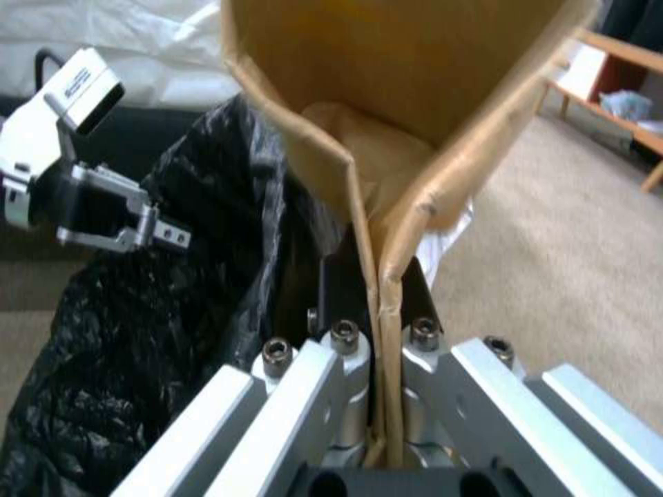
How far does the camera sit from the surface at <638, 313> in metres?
0.92
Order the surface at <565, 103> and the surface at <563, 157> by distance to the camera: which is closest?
surface at <563, 157>
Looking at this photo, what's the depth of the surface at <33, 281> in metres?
0.72
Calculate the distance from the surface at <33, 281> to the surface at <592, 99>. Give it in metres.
2.29
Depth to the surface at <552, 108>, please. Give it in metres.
2.16
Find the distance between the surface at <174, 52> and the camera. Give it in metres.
0.50
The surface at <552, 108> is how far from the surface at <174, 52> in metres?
2.40
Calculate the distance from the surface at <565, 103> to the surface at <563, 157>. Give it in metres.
0.73
